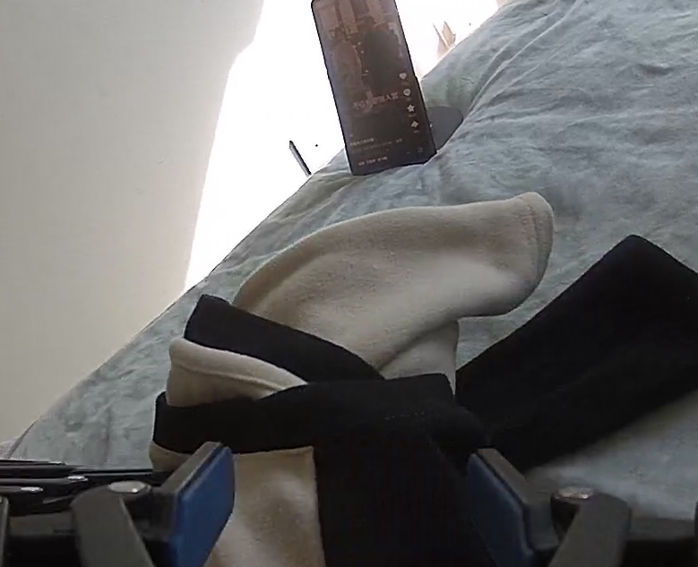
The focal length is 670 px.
<question>What's the camera's distance to pixel (598,260)?</question>
<answer>31.9 cm.</answer>
<question>Is pixel (666,365) less than 51 cm out from the lens? Return a boolean.</question>
<answer>True</answer>
<question>Find the real distance, not the image one, between pixel (53,302) and pixel (657,562).</question>
<answer>110.9 cm.</answer>
<question>From this vantage point, how far off is pixel (149,232)?</question>
<answer>115.1 cm.</answer>
<question>Please identify which of pixel (73,364) and pixel (657,562) is nearest the camera.</question>
<answer>Pixel (657,562).</answer>
<question>Pick the nearer of pixel (580,541) and pixel (53,302).</question>
<answer>Pixel (580,541).</answer>
<question>what is distance between pixel (149,232) and pixel (598,260)</question>
<answer>96.4 cm.</answer>
<question>What's the 3D distance pixel (666,365) to pixel (580,541)?</question>
<answer>18.4 cm.</answer>
